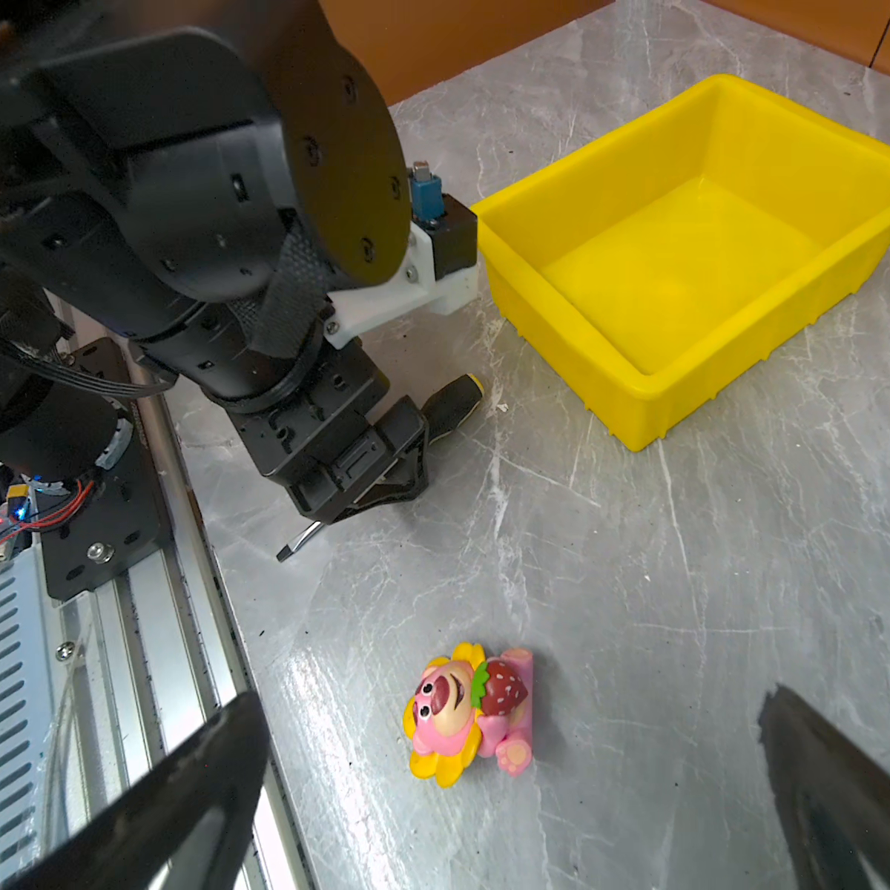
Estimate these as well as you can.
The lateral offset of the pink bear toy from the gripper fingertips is 0.7in to the left.
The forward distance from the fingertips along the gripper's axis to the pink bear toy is 3.2in.
